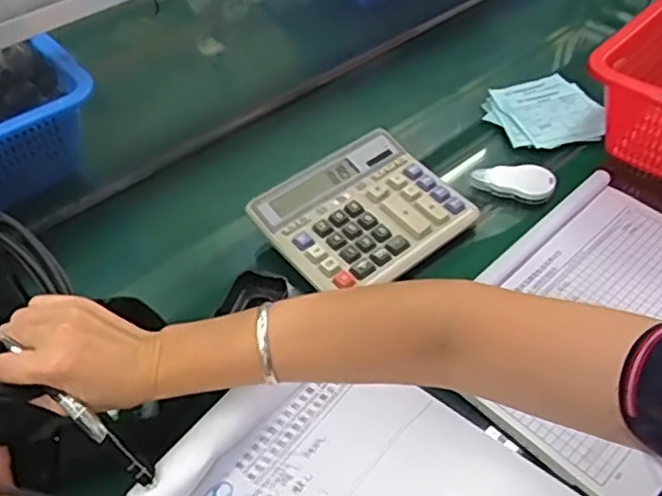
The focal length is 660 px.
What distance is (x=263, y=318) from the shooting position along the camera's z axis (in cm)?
44.9

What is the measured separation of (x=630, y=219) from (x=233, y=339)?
1.436ft

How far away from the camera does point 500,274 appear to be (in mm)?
630

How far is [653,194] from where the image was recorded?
2.297 feet

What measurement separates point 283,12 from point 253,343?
83.1 cm

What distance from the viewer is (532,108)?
809mm

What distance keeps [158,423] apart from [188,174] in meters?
0.460

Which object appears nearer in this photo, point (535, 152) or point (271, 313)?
point (271, 313)

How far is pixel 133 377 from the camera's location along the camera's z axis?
0.456 metres

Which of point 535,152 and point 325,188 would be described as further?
point 535,152

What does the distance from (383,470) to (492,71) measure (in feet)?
3.420

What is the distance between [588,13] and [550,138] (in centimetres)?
109.5

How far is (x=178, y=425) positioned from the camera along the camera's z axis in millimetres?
543

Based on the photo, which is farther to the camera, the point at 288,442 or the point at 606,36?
the point at 606,36

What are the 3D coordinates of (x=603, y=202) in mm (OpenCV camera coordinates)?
(282, -48, 682)

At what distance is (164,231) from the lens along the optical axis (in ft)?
3.217

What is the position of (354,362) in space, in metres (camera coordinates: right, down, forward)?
(0.015, 0.074, 0.426)

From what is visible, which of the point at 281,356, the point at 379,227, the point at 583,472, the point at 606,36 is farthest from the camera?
the point at 606,36

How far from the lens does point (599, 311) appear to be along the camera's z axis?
0.361 metres

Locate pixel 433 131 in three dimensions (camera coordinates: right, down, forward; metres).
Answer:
(0.200, -0.228, 1.292)

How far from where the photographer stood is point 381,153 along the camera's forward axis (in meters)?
0.709

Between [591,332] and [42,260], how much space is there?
1.257 feet

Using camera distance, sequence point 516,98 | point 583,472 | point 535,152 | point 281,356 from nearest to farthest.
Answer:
point 281,356, point 583,472, point 535,152, point 516,98
